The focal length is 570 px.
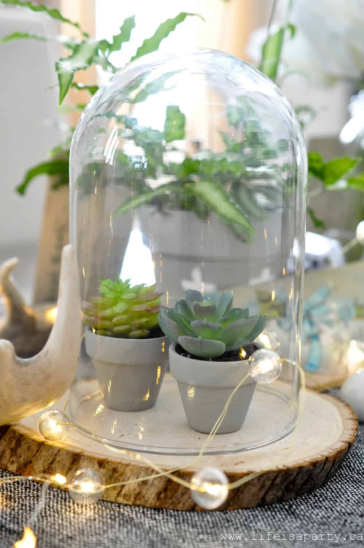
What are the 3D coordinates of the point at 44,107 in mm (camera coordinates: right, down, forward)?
(-272, -328, 1123)

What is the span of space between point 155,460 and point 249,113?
1.08 ft

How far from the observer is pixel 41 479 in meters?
0.44

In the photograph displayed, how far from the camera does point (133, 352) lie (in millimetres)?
502

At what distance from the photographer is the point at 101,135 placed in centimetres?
55

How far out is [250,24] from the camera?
1.60 meters

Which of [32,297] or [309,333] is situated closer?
[309,333]

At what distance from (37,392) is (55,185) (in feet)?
2.11

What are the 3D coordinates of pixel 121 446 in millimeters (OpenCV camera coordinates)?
(-49, 140, 464)

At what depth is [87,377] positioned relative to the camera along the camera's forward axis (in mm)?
558

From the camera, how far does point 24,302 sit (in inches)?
30.0

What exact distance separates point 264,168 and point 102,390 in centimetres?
30

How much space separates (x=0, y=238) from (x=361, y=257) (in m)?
0.76

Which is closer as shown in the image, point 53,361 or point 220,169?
point 53,361

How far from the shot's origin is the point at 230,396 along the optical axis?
0.46 m

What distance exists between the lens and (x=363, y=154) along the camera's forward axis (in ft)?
3.70

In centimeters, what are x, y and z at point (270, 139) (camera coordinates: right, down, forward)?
(9, -13, 56)

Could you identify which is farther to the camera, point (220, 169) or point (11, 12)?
point (11, 12)

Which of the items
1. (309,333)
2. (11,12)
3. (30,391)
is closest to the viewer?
(30,391)

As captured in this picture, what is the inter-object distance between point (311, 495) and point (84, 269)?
29 centimetres

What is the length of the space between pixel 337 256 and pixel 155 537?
723mm

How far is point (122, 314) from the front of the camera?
0.51 meters

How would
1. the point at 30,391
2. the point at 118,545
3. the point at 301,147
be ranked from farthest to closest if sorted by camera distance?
the point at 301,147 > the point at 30,391 > the point at 118,545
